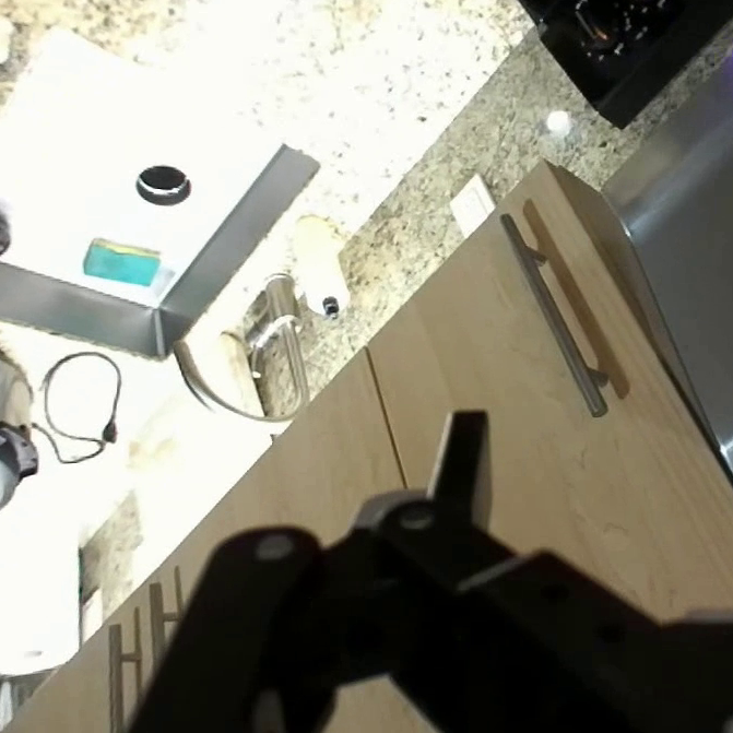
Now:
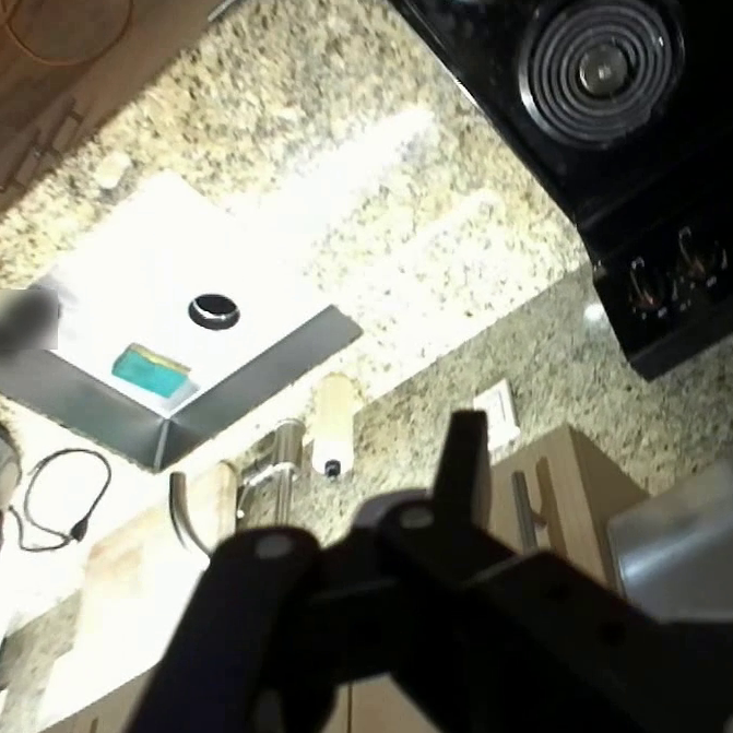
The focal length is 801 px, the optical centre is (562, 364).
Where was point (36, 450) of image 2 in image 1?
[37, 364]
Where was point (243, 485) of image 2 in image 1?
[250, 350]
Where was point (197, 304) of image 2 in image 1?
[143, 181]
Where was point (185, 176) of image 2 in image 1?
[76, 29]
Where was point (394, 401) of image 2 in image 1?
[373, 230]
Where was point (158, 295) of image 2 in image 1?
[100, 179]
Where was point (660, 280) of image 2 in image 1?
[609, 12]
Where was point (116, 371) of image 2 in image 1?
[87, 270]
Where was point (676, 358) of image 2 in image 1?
[645, 97]
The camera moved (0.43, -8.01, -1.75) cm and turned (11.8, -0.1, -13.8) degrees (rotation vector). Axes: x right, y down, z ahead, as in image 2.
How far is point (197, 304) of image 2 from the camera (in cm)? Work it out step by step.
Same point in image 1: (143, 181)
Lens distortion: small
Corrected for the turn = (143, 181) rotated by (-11.8, 0.1, 13.8) degrees = (194, 257)
Parallax in y = 257 - 304 = -47 px
Pixels from centre = 257 - 364 = -107 px
Depth = (focal length * move down - pixels from centre * move ahead) / parallax = (801 * (-8.01) - (-107) * (-1.75)) / (-47) = (-6416.01 - 187.25) / (-47) = -6603.26 / (-47) = 140.5 cm
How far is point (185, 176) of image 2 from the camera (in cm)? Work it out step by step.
Same point in image 1: (76, 29)
Lens distortion: small
Corrected for the turn = (76, 29) rotated by (-11.8, 0.1, 13.8) degrees = (181, 113)
Parallax in y = 113 - 176 = -63 px
Pixels from centre = 113 - 364 = -251 px
Depth = (focal length * move down - pixels from centre * move ahead) / parallax = (801 * (-8.01) - (-251) * (-1.75)) / (-63) = (-6416.01 - 439.25) / (-63) = -6855.26 / (-63) = 108.8 cm
